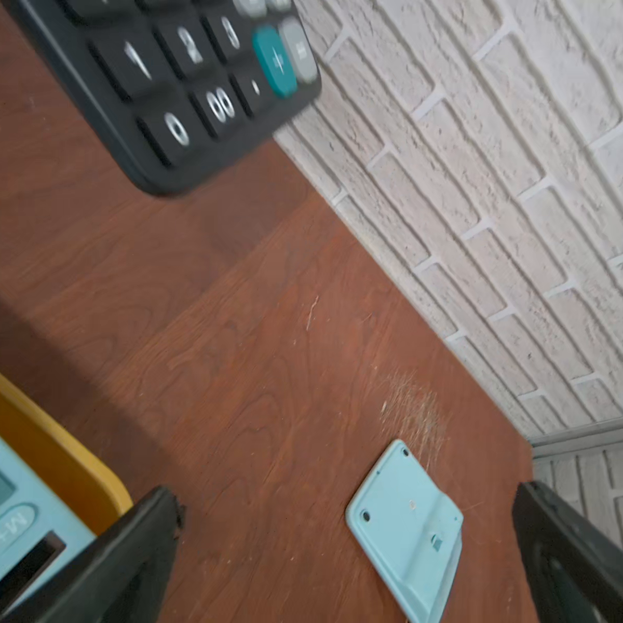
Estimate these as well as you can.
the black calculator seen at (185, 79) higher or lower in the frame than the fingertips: higher
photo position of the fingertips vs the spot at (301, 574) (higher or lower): higher
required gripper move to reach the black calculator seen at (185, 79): 6.6 cm left / 10.1 cm up / 9.7 cm forward
